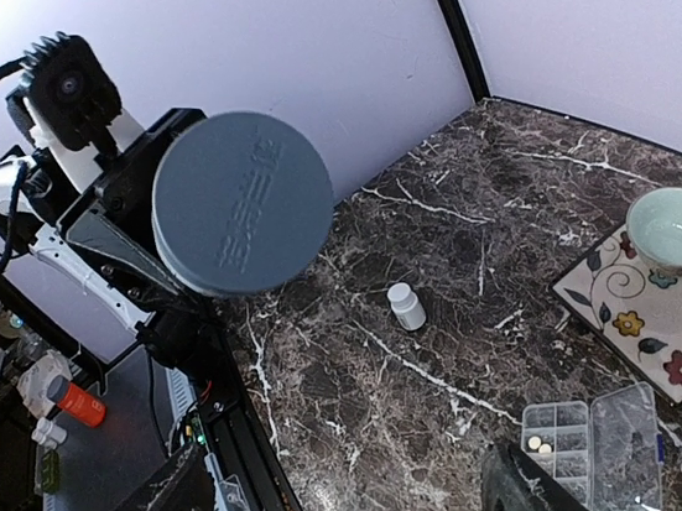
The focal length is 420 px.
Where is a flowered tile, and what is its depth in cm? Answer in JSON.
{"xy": [675, 327], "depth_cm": 34.4}
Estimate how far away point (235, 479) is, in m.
0.46
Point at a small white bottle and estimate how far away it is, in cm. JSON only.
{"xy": [405, 304], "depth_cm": 48.9}
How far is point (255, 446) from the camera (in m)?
0.49
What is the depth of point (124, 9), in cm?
52.4
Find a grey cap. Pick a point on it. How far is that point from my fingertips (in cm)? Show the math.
Where the fingertips would meet: at (347, 466), depth ≈ 9.4 cm
Grey cap: at (243, 191), depth ≈ 11.1 cm
Forward = object depth - fingertip depth = 11.1 - 9.4 = 1.7 cm
Right of the fingertips ≈ -2.8 cm
Down from the fingertips ≈ -6.8 cm
Straight-line distance = √(forward² + right² + down²) = √(1.7² + (-2.8)² + (-6.8)²) = 7.5 cm
